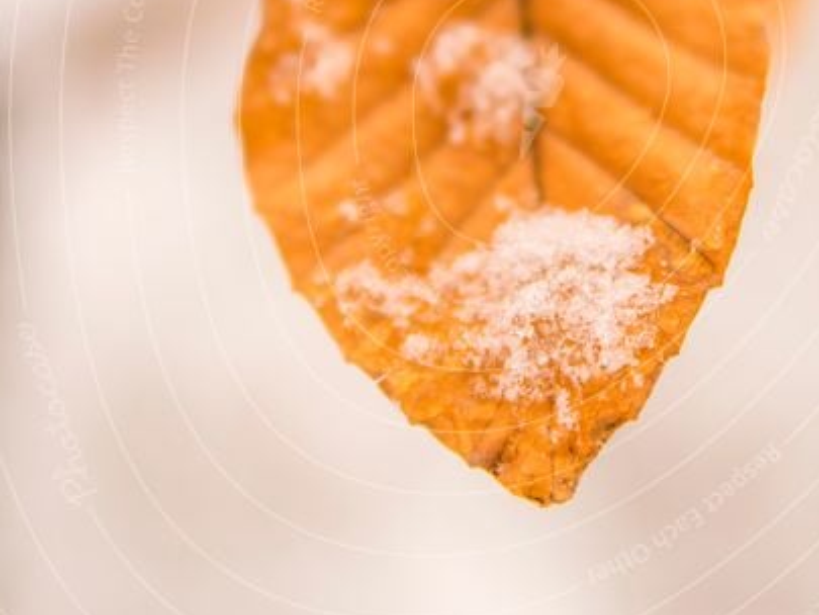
Q1. Measure how far pixel column 178, row 120 and the clump of snow located at column 528, row 306 are from each other. A rough figure will do.
A1. ~0.04 metres

Q2. I'd like the distance from the camera to the orange leaf located at column 508, row 140. A rough figure will do.
A2. ~0.14 metres

Q3. Along the viewing direction, how far away is the clump of snow located at column 528, row 306? A rough figure will do.
A3. ~0.14 metres

Q4. what is distance of pixel column 178, row 120 to the camera
A rough figure will do.
A4. ~0.15 metres

Q5. What's the spatial distance between pixel column 809, row 71 and the orange leaf located at column 508, row 140? A rough figure will do.
A5. ~0.03 metres

